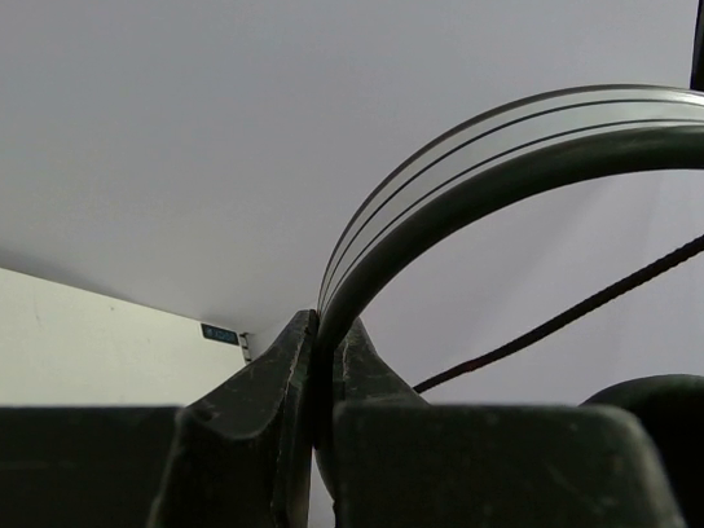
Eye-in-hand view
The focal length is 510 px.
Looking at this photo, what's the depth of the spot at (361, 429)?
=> 34 mm
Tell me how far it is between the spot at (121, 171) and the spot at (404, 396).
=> 637 mm
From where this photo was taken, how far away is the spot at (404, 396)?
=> 82 mm
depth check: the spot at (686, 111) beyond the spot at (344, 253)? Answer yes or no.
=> no
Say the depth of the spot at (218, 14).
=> 503 mm
